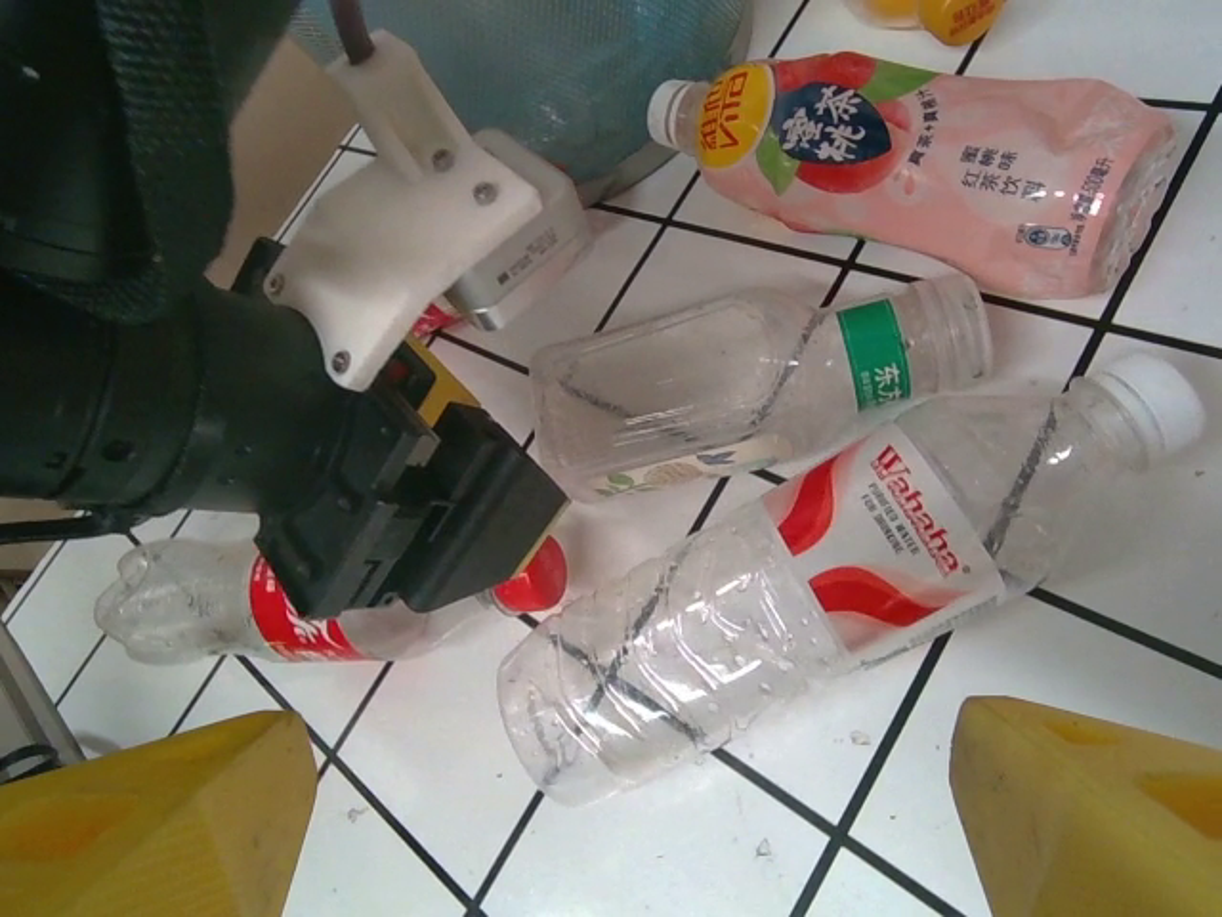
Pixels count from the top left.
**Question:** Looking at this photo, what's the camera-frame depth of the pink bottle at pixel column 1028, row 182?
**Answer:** Roughly 23.6 cm.

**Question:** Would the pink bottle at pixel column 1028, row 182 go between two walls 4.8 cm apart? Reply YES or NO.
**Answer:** NO

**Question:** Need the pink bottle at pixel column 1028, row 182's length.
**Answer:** That's around 20.4 cm.

